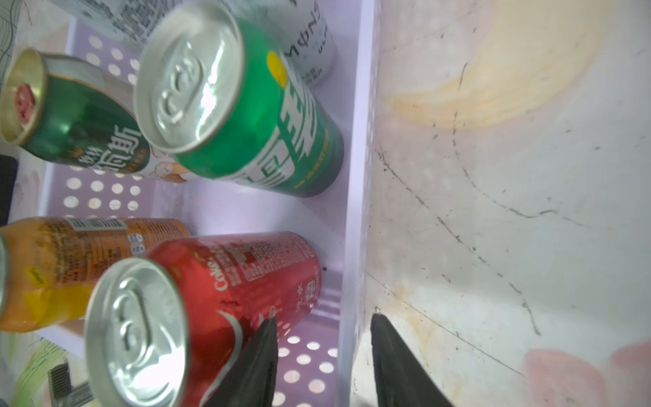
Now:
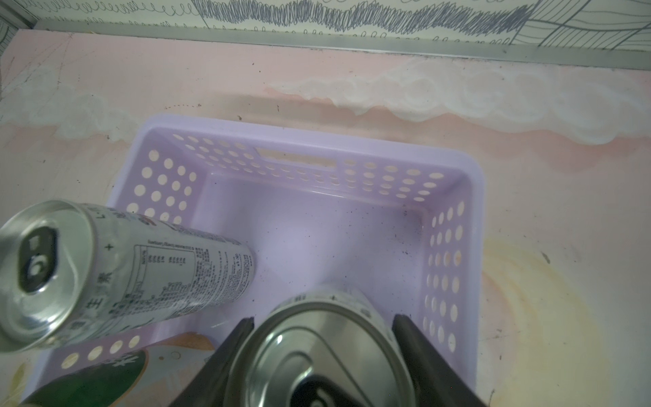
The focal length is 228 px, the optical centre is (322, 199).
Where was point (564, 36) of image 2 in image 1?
out of view
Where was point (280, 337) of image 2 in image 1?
moved
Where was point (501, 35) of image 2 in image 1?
out of view
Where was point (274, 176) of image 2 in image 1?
out of view
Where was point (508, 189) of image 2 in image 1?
out of view
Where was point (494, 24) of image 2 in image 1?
out of view
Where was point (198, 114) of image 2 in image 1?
out of view
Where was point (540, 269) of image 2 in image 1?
out of view
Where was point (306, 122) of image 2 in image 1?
out of view
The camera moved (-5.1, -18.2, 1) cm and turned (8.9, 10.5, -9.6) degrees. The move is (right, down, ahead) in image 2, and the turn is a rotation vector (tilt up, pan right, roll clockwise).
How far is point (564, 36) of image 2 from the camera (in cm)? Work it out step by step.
Match in image 1: out of view, so can't triangulate
Depth by eye ≈ 24.8 cm
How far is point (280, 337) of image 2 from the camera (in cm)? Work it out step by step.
Match in image 1: it moved, so can't triangulate
Depth by eye ≈ 6.9 cm
